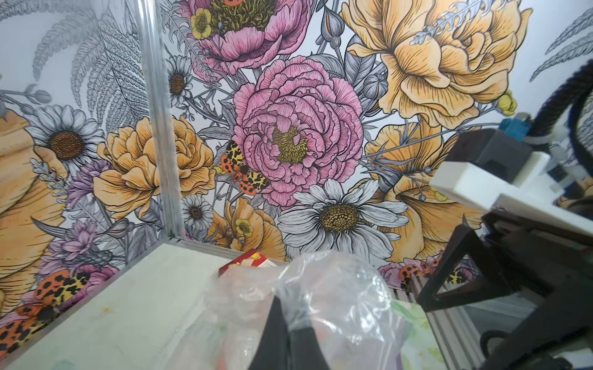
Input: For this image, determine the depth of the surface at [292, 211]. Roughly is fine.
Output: 60 centimetres
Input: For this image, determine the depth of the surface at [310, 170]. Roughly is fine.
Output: 55 centimetres
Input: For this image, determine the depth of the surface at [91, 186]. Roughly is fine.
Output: 46 centimetres
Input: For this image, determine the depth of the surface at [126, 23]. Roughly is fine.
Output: 48 centimetres
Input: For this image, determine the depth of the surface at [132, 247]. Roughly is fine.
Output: 58 centimetres
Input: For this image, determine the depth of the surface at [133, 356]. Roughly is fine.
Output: 35 centimetres
